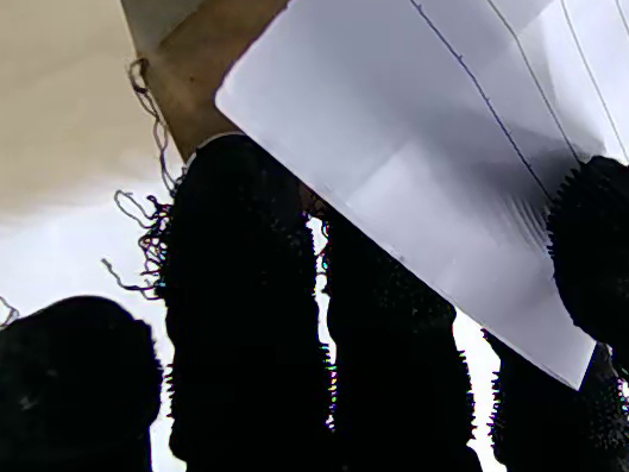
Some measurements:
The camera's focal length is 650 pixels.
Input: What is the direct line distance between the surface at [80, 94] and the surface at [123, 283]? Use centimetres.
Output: About 12.8 cm.
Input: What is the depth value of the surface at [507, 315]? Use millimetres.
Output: About 103 mm.
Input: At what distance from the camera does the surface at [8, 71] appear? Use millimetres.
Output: About 442 mm.
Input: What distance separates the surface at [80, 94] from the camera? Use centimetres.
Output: About 45.0 cm.
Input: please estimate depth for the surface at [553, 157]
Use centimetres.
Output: About 9.6 cm.
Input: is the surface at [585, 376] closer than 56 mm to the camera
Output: No.
